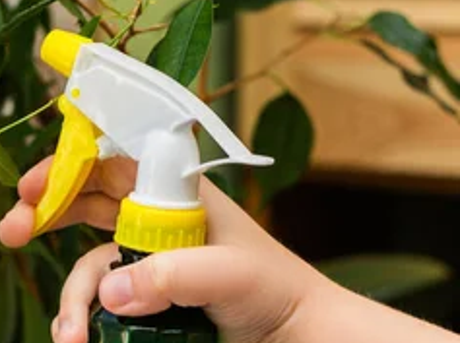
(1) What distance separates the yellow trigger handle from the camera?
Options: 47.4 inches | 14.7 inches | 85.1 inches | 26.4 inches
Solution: 26.4 inches
